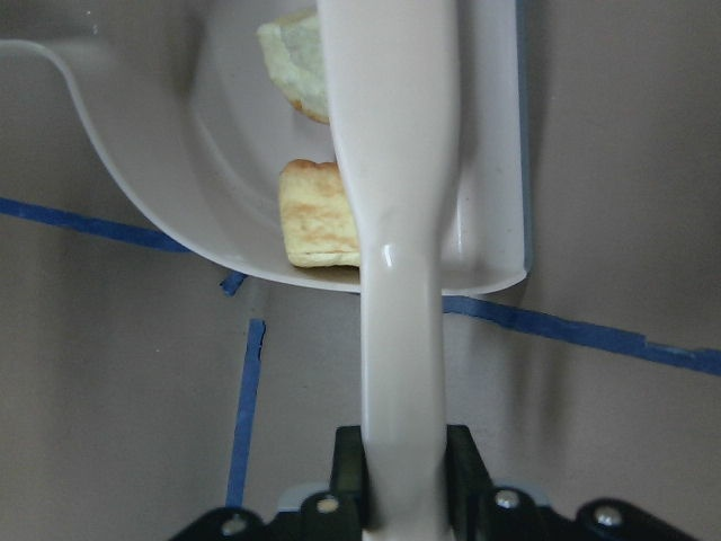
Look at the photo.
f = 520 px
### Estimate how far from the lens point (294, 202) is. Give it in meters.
0.212

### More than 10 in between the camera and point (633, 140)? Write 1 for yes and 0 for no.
0

